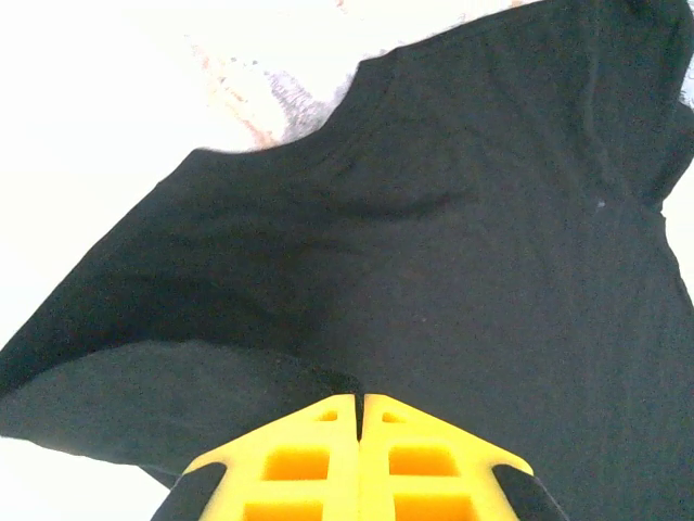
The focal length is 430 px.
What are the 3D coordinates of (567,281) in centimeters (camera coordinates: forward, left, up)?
(36.9, -18.8, -1.8)

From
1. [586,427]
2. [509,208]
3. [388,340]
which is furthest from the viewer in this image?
[586,427]

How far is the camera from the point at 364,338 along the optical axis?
29.9cm

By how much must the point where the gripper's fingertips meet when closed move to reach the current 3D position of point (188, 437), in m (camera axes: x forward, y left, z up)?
(0.131, 0.088, -0.059)

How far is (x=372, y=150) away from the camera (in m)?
0.29

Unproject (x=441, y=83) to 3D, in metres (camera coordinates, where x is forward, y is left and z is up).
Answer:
(0.305, -0.065, 0.128)

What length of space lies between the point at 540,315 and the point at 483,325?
61 mm

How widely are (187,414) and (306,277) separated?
106mm

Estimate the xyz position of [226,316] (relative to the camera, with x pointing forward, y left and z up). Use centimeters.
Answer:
(26.0, 7.7, -3.4)

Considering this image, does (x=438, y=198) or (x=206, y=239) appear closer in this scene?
(x=206, y=239)

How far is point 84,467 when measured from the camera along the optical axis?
238 millimetres

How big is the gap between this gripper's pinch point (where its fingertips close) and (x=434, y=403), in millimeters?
252

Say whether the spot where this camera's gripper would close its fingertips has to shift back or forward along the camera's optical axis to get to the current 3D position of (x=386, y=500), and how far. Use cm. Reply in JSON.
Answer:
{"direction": "back", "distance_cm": 3.8}

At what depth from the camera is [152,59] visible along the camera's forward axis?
0.770 feet

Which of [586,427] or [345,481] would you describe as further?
[586,427]

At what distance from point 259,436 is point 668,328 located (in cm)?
49.2

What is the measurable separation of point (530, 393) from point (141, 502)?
30.2cm

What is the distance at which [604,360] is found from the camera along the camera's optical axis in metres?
0.40

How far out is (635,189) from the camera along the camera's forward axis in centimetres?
39.3

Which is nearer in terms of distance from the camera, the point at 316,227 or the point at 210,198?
the point at 210,198

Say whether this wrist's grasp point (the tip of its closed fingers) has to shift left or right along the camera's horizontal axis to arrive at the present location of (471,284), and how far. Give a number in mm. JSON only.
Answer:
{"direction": "right", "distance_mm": 91}

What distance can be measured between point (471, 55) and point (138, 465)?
1.119ft

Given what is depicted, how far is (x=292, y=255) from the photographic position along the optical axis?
0.899 ft

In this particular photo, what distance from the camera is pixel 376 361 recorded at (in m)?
0.30

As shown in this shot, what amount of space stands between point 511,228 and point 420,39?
0.16m

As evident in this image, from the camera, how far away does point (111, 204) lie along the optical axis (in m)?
0.23

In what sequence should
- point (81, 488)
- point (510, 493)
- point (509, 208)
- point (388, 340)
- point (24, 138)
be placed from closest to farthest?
point (510, 493), point (24, 138), point (81, 488), point (388, 340), point (509, 208)
